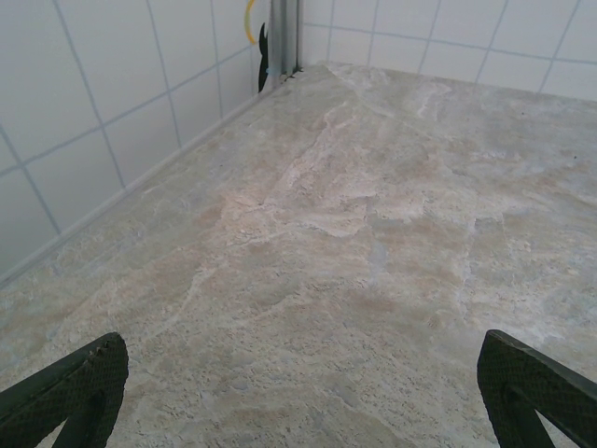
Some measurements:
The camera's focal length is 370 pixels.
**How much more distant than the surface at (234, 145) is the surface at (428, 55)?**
Approx. 6.0 inches

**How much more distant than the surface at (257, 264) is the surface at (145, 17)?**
Approx. 3.8 inches

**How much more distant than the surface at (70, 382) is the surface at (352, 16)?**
Approx. 16.2 inches

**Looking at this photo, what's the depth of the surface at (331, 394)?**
Approx. 6.1 inches

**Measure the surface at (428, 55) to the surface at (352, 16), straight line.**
Approx. 4.5 inches

